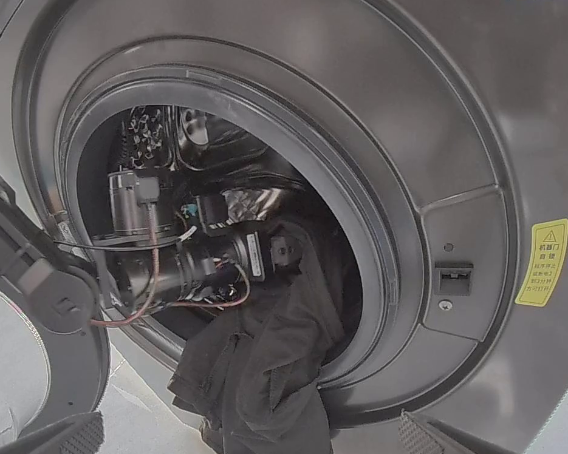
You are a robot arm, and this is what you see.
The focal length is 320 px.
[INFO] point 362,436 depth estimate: 30 centimetres
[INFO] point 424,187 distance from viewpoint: 15 centimetres
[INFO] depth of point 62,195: 27 centimetres
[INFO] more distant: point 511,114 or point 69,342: point 69,342
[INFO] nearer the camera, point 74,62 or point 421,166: point 421,166
